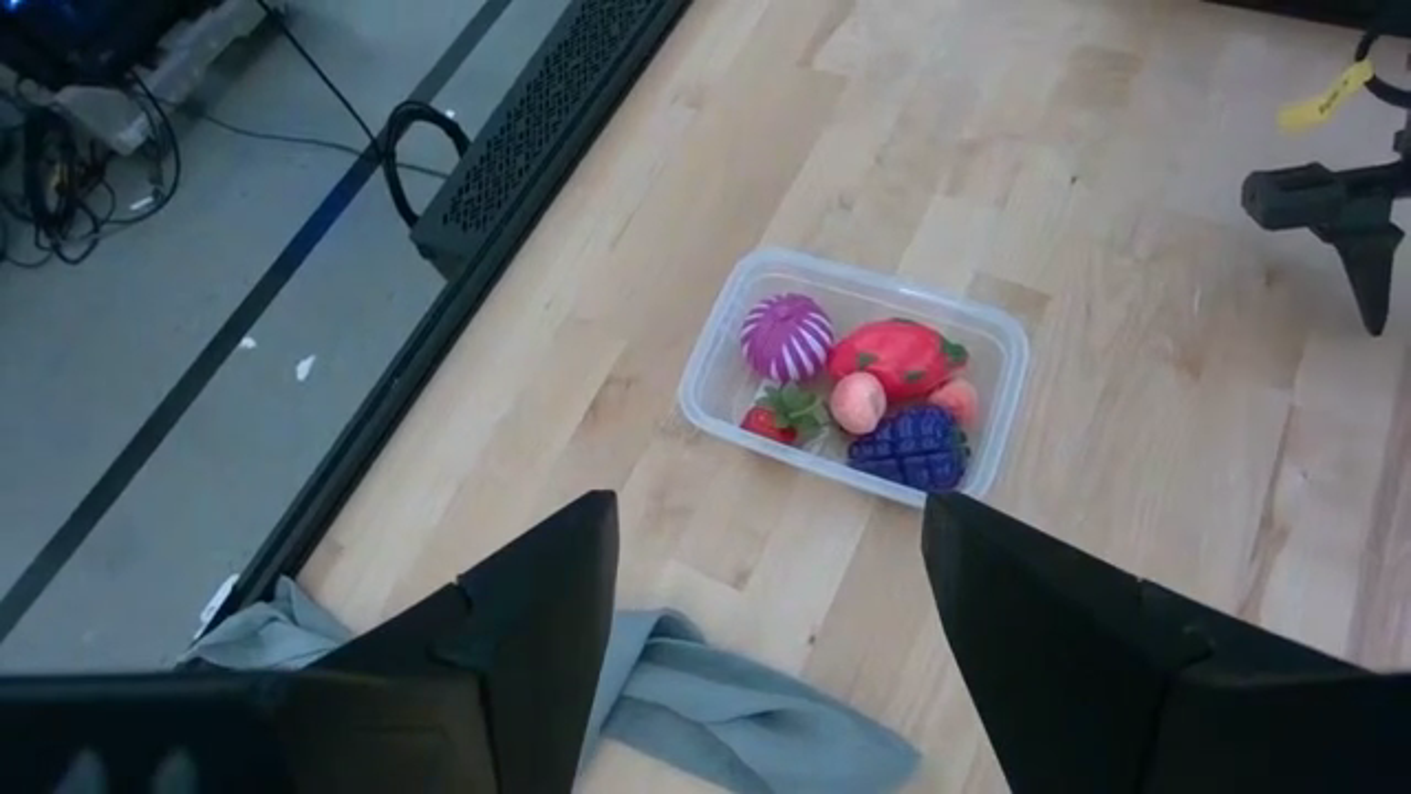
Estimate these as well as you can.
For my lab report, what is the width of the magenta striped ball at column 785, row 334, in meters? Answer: About 0.053 meters across.
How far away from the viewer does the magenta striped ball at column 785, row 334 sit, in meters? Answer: The magenta striped ball at column 785, row 334 sits about 0.414 meters away.
